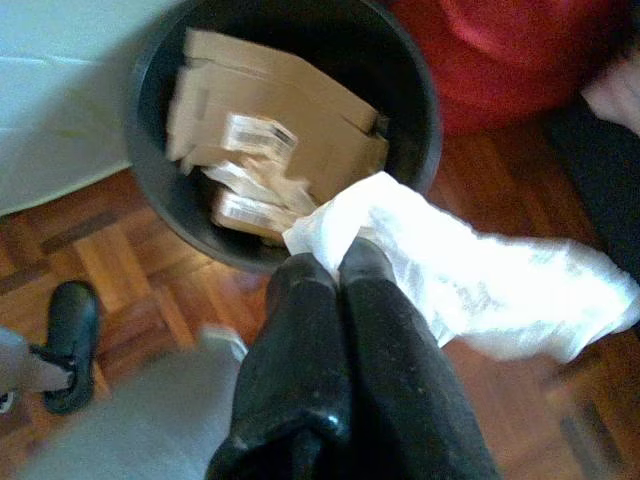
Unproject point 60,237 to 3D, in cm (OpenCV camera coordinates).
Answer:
(-41.9, 0.1, 65.0)

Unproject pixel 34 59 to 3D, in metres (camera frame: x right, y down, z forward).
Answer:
(-0.276, -0.172, 0.390)

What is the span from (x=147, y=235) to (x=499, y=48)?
577mm

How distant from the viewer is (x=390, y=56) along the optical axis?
0.444 meters

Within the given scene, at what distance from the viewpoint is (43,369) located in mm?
542

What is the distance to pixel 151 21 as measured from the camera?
0.414 metres

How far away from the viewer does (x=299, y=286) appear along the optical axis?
0.070 metres

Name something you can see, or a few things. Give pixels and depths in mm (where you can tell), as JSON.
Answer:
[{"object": "white crumpled paper", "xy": [471, 270]}, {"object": "black bin", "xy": [399, 70], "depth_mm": 443}]

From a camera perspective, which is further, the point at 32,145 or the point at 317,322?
the point at 32,145

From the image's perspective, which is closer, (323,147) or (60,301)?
(323,147)

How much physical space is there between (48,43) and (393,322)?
46.0 cm

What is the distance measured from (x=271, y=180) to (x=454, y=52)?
28.2 centimetres

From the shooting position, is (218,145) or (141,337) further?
(141,337)

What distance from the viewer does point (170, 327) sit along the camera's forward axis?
0.659 m

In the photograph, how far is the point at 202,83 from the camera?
1.454ft

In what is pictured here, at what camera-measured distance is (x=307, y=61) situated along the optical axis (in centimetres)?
47.9

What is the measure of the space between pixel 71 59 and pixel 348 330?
0.478 meters

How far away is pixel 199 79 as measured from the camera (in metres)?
0.439
